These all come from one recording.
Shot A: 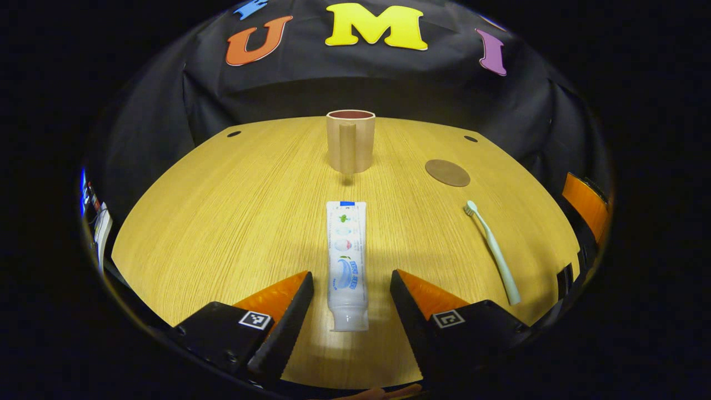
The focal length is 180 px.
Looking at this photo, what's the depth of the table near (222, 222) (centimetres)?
I'd say 19.0 centimetres.
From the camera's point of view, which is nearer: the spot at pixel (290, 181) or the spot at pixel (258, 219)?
That would be the spot at pixel (258, 219).
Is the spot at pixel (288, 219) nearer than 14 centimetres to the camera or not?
no
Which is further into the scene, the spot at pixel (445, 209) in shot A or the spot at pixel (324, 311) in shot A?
The farther one is the spot at pixel (445, 209) in shot A.
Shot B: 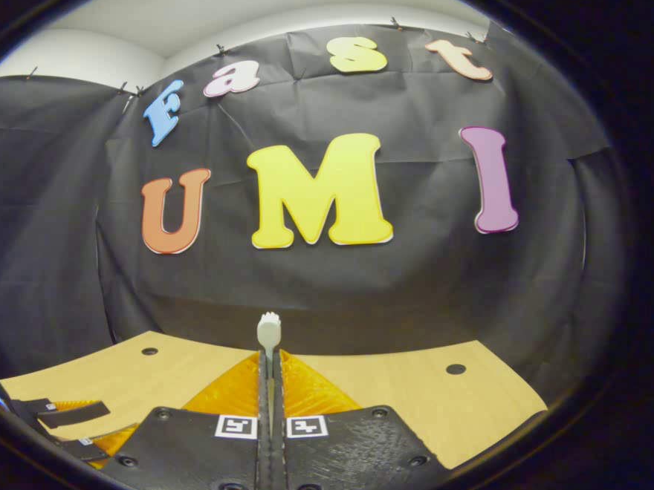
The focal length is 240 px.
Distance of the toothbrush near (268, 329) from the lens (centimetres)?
13.1 centimetres.
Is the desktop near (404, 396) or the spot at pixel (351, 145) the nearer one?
The desktop near (404, 396) is closer to the camera.
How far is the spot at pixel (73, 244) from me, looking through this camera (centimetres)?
Close to 54.7 centimetres.
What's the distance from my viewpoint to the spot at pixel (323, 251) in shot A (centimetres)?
Roughly 17.4 centimetres.
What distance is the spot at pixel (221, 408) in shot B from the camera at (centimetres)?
That's 6.9 centimetres.
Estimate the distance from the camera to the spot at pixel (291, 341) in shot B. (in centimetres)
Estimated at 61.4 centimetres.
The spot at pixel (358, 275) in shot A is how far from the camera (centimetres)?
Around 14.2 centimetres.
